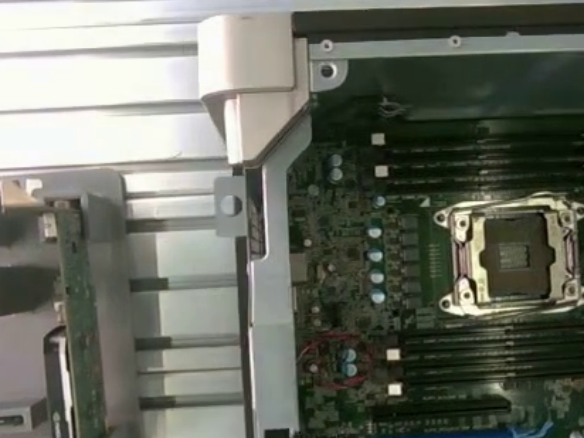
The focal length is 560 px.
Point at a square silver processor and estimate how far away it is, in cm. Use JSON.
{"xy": [516, 244], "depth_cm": 36.2}
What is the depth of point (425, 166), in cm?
36.2
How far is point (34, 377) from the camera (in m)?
0.364
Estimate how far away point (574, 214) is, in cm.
36.3
